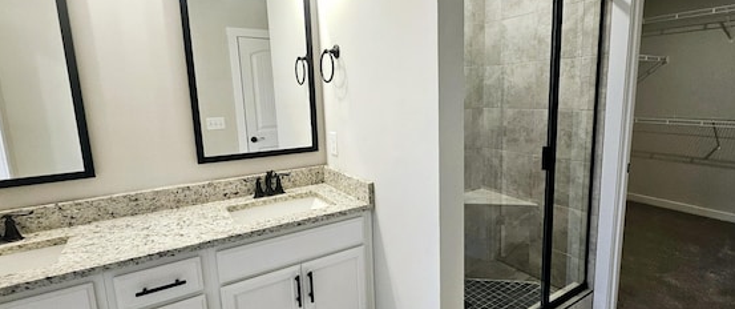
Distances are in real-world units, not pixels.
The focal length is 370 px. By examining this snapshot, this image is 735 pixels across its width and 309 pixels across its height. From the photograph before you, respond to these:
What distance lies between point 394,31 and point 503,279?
184 centimetres

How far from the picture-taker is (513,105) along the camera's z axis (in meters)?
2.46

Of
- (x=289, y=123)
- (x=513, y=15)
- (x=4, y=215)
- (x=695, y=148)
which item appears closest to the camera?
(x=4, y=215)

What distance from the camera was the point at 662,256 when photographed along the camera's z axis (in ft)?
9.44

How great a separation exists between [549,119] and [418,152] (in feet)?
3.50

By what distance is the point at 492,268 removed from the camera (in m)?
2.51

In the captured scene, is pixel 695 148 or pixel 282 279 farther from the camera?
pixel 695 148

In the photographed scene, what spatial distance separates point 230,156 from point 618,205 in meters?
2.05

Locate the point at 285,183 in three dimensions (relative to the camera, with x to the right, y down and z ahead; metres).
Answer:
(-0.43, 0.15, 1.98)

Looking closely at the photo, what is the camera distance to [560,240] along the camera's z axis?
2.22m

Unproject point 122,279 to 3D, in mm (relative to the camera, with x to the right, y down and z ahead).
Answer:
(-796, 406, 1245)

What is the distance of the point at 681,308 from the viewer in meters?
2.18

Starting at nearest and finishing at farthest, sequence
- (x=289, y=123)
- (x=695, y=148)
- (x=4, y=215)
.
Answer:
(x=4, y=215)
(x=289, y=123)
(x=695, y=148)

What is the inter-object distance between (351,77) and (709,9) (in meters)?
3.71

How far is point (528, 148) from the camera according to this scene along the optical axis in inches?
92.6

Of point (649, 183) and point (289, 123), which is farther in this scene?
point (649, 183)

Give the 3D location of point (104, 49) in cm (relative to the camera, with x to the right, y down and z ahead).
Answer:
(-106, -42, 156)

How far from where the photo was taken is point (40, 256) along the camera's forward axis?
1.42 m

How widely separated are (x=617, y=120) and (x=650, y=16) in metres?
2.86

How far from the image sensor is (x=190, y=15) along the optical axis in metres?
1.69

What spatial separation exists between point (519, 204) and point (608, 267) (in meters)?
0.62

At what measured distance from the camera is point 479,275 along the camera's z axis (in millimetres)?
2434

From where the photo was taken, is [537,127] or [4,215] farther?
[537,127]
